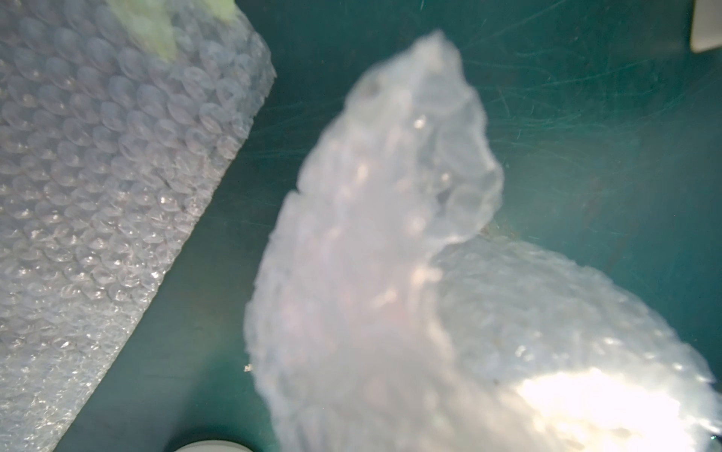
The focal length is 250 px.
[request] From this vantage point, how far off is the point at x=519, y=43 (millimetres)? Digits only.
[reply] 110
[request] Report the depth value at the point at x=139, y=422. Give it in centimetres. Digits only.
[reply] 17.3
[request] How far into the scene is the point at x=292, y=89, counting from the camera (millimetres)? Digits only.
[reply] 106
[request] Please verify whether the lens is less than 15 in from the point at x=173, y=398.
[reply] yes
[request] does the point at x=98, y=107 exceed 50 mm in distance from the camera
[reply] yes
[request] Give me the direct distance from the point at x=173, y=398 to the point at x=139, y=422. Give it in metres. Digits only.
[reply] 0.034
